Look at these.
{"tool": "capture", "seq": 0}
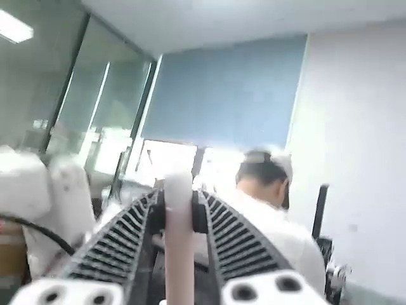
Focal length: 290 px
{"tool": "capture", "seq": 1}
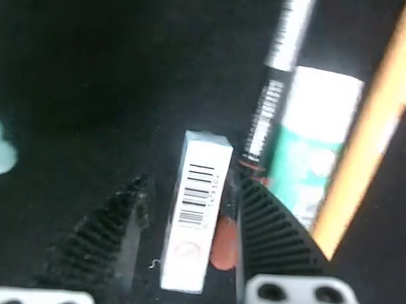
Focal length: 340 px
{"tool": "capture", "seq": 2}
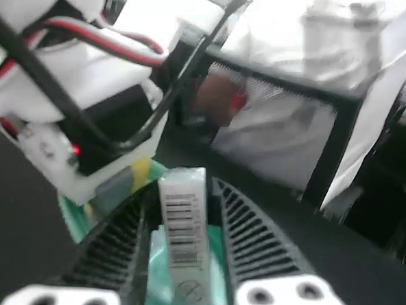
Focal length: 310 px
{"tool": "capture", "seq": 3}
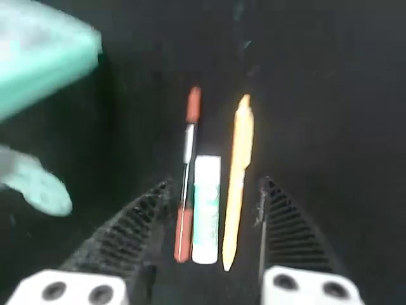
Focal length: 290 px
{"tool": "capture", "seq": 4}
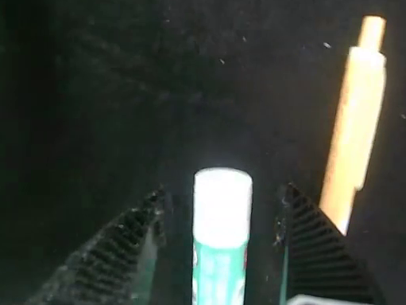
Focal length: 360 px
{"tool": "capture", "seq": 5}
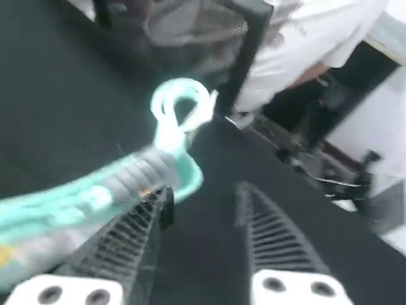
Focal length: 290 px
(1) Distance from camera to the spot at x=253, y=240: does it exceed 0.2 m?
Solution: Nope.
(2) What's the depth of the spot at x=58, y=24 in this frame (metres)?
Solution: 0.49 m.
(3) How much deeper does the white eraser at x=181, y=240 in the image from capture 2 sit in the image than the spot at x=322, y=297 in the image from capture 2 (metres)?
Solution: 0.06 m.
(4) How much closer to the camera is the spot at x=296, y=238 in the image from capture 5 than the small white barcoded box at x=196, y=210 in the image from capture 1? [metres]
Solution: 0.03 m.
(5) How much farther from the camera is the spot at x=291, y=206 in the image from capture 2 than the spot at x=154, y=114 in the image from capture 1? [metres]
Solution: 0.28 m.
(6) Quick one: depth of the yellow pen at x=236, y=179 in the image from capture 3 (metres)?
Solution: 0.23 m.
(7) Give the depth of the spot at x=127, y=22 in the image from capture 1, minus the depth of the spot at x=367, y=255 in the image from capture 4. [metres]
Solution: -0.03 m.
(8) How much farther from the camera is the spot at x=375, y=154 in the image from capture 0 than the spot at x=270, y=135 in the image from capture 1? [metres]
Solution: 1.87 m.
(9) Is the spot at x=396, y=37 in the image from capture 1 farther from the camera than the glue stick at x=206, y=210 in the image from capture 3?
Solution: Nope.
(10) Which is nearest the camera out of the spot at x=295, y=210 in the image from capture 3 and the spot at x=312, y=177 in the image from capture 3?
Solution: The spot at x=295, y=210 in the image from capture 3.
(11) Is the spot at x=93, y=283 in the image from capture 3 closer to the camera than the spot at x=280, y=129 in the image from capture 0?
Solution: Yep.
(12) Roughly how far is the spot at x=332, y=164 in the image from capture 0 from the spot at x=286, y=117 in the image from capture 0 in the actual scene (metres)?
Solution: 0.57 m.
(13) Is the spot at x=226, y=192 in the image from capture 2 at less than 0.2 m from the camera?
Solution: Yep.
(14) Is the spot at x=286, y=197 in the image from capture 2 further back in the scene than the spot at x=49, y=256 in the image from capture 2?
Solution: Yep.
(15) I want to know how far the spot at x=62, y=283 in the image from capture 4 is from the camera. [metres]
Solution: 0.09 m.
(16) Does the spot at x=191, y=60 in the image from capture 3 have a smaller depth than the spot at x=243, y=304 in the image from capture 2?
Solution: Nope.
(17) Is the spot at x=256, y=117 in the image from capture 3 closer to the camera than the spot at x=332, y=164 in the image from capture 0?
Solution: Yep.
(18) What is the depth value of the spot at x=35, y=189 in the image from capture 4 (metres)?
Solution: 0.15 m.
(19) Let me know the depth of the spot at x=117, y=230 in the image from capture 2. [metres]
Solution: 0.10 m.
